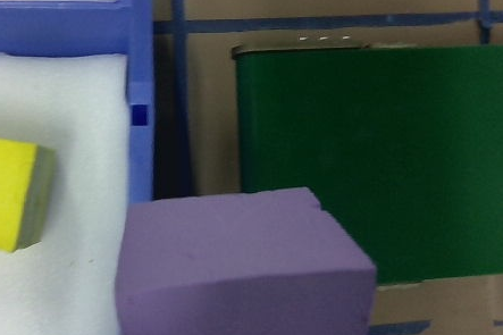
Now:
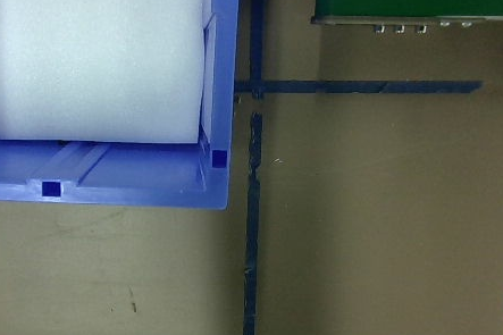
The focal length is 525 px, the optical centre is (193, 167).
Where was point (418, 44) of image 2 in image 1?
hidden
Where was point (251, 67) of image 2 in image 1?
hidden
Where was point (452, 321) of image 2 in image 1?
out of view
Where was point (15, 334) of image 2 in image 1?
out of view
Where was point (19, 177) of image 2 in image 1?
out of view
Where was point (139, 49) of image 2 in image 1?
[55, 333]
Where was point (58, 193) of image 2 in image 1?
out of view
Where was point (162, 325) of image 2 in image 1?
out of view
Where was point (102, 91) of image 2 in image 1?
out of view
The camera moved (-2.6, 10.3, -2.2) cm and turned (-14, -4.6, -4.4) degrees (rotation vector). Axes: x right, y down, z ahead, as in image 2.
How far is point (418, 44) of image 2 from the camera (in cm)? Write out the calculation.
Same point in image 1: hidden, so can't triangulate
Depth ≈ 41.9 cm
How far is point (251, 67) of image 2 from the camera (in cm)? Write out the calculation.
Same point in image 1: hidden, so can't triangulate
Depth ≈ 42.3 cm
